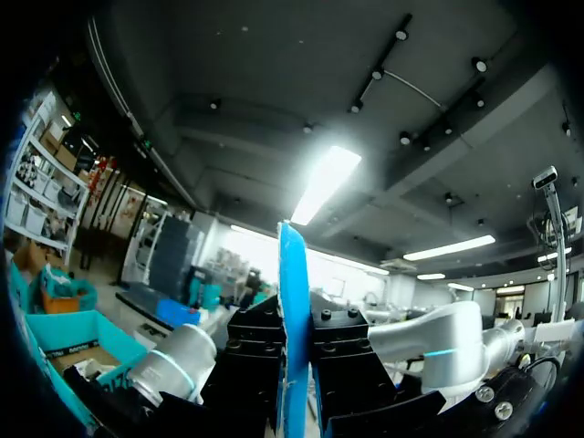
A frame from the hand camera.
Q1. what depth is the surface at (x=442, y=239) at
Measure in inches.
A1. 126.1 in

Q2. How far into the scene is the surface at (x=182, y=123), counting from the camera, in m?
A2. 2.244 m

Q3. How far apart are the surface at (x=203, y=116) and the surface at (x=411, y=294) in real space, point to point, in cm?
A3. 648.0 cm

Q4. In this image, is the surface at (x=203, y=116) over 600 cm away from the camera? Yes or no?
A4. no

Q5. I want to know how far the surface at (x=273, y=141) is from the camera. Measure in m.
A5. 2.384 m

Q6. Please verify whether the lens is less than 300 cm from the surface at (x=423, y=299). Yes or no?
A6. no

